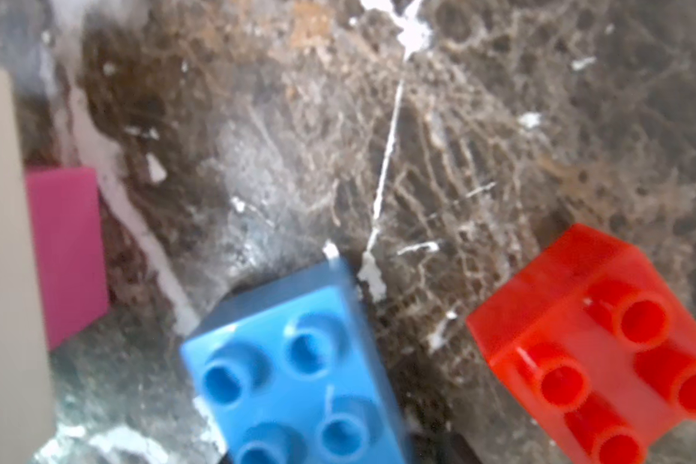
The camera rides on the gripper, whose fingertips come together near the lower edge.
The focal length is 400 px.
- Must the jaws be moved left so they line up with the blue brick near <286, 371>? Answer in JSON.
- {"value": true}
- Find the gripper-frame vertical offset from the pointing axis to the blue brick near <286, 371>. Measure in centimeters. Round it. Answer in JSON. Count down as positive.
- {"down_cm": -4}
